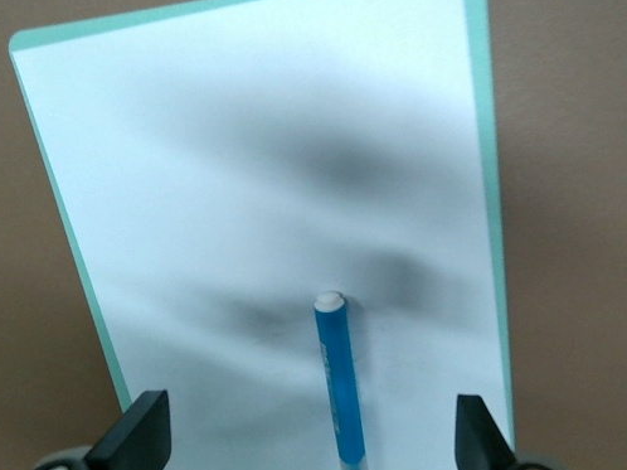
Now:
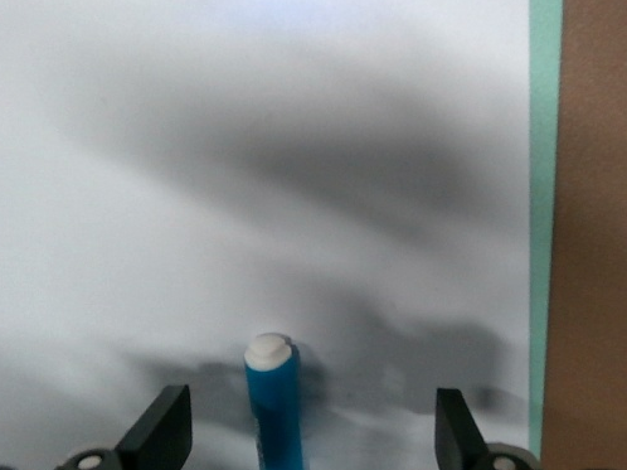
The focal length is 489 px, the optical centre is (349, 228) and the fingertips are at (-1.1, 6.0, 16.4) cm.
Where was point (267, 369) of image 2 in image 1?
[331, 312]
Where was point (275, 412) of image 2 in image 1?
[337, 341]
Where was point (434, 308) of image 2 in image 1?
[432, 264]
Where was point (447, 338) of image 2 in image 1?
[442, 283]
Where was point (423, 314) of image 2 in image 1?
[425, 269]
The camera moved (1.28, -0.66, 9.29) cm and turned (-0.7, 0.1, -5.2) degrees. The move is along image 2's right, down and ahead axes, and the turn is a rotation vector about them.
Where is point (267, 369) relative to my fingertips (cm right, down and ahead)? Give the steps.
Match in image 1: (331, 312)
Lens distortion: small
Corrected for the turn = (331, 312) rotated by (0.7, -0.1, 5.2) degrees = (323, 304)
Disparity in y = 304 − 369 = -65 px
Pixels from centre = 304 − 228 = 76 px
Depth = (focal length × move down − pixels from centre × move ahead) ÷ disparity = (489 × (-0.66) − 76 × 9.29) ÷ (-65) = (-322.74 − 706.04) ÷ (-65) = -1028.78 ÷ (-65) = 15.8 cm
Right of the camera = (x − centre x) × depth ÷ focal length = (267 − 349) × 15.8 ÷ 489 = -2.6 cm
Down from the camera = (y − centre y) × depth ÷ focal length = (369 − 228) × 15.8 ÷ 489 = 4.6 cm
Offset = (right, down, depth) − fingertips = (-2.6, 4.6, 15.8) − (-1.1, 6.0, 16.4) = (-1.5, -1.4, -0.6) cm
Between the fingers? maybe
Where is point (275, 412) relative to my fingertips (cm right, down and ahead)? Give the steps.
Match in image 1: (337, 341)
Lens distortion: small
Corrected for the turn = (337, 341) rotated by (0.7, -0.1, 5.2) degrees = (326, 333)
Disparity in y = 333 − 412 = -79 px
Pixels from centre = 333 − 228 = 105 px
Depth = (focal length × move down − pixels from centre × move ahead) ÷ disparity = (489 × (-0.66) − 105 × 9.29) ÷ (-79) = (-322.74 − 975.45) ÷ (-79) = -1298.19 ÷ (-79) = 16.4 cm
Right of the camera = (x − centre x) × depth ÷ focal length = (275 − 349) × 16.4 ÷ 489 = -2.5 cm
Down from the camera = (y − centre y) × depth ÷ focal length = (412 − 228) × 16.4 ÷ 489 = 6.2 cm
Offset = (right, down, depth) − fingertips = (-2.5, 6.2, 16.4) − (-1.1, 6.0, 16.4) = (-1.4, 0.2, 0.0) cm
Between the fingers? yes
